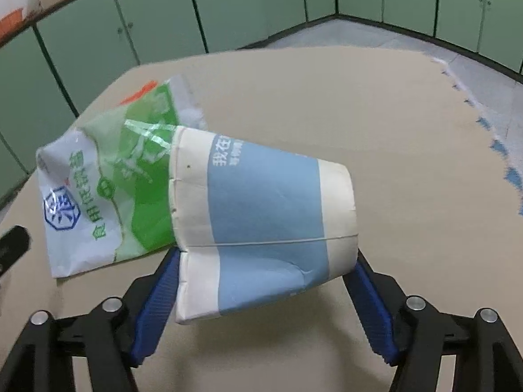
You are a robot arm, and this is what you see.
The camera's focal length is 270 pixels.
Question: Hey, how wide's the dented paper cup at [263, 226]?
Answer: I'd estimate 71 mm.

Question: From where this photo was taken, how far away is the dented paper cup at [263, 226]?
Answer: Close to 100 mm.

